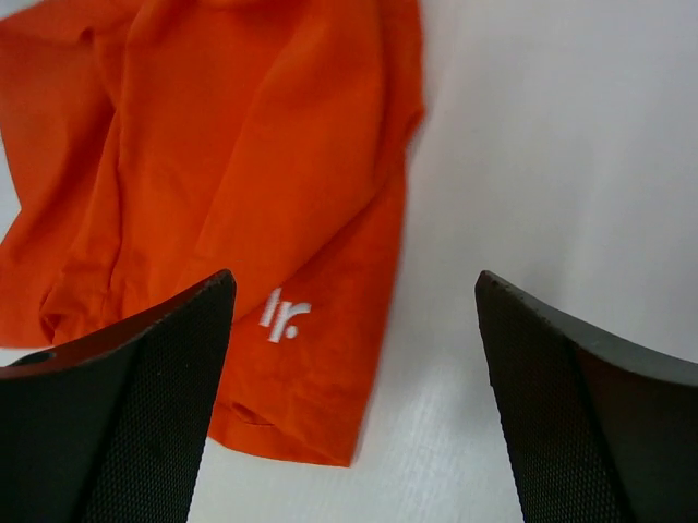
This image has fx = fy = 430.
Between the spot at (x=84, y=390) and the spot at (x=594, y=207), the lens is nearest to the spot at (x=84, y=390).
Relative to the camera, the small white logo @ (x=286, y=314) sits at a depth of 26.0 centimetres.
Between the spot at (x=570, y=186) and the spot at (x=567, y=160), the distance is 1.7 centimetres.
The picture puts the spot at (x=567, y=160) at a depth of 24.9 centimetres.
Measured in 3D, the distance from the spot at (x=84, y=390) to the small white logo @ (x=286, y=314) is 19.0 centimetres.
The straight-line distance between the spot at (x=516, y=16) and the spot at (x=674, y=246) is 17.2 centimetres.
